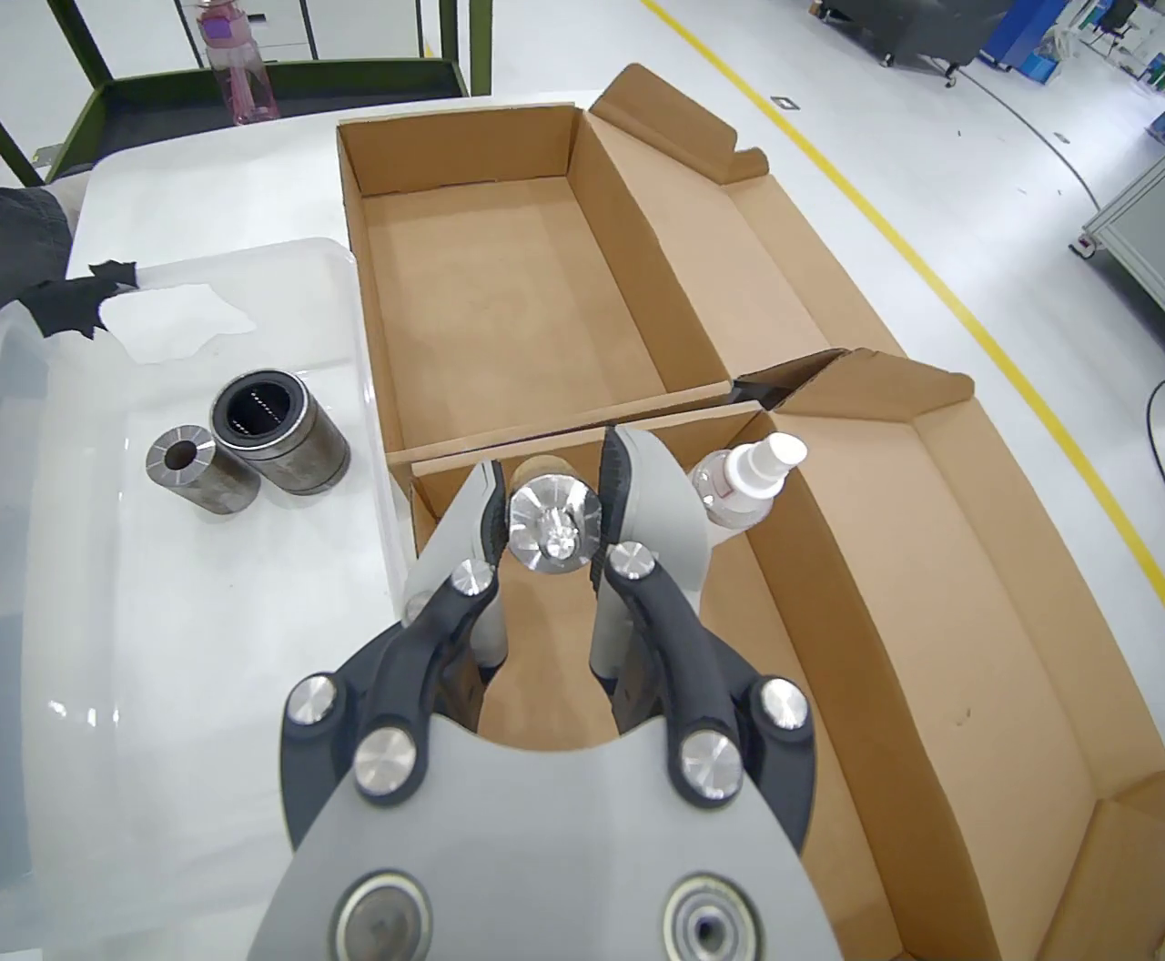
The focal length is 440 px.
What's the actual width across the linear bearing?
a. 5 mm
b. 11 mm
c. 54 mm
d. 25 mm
c
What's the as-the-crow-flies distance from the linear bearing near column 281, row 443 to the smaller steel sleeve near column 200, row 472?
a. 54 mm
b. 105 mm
a
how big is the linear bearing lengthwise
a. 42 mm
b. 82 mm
b
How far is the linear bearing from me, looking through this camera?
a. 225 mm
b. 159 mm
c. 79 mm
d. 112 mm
a
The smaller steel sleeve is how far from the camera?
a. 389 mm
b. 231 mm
b
